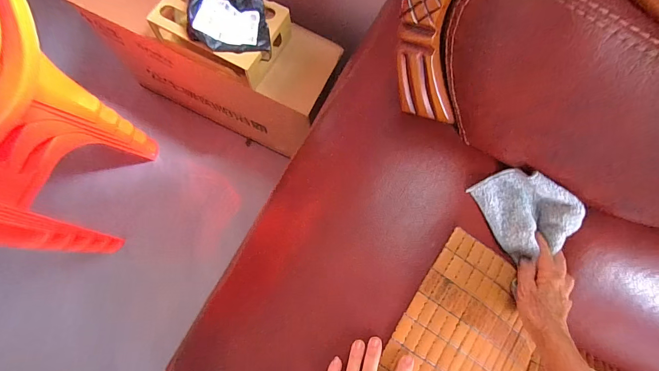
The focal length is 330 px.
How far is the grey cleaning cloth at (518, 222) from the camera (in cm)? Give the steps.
Opposite edges: (505, 168), (556, 254)
Real size ≈ 13.2 cm
Size in pixels = sqrt((556 - 505)^2 + (254 - 168)^2) = 100 px
Depth = focal length * real size / size in pixels = 330 * 13.2 / 100 = 43.6 cm
